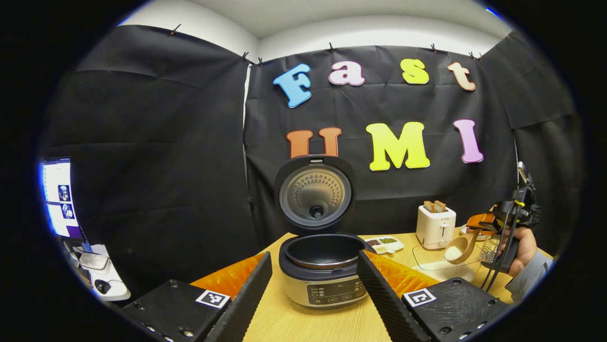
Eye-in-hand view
**please estimate depth for point (394,211)
(in inches)**
32.5 inches

**Who is nearer to the camera, point (312,268) or point (415,163)?**
Point (312,268)

**what depth is point (359,82) at
(in inches)**
36.1 inches

**Can you tell how far point (300,311) is from the camera, in inches?**
11.6 inches

